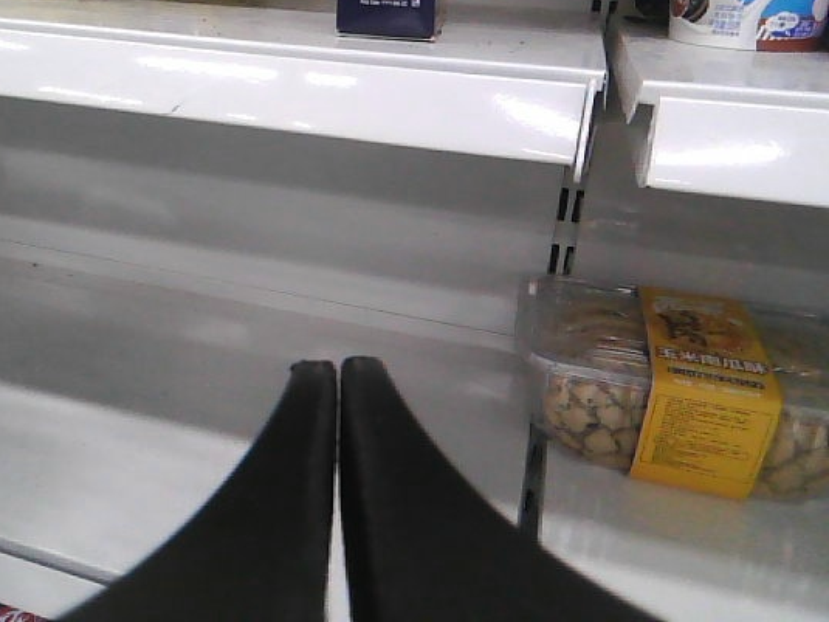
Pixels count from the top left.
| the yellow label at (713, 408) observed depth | 47.8 centimeters |
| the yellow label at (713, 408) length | 14.4 centimeters |
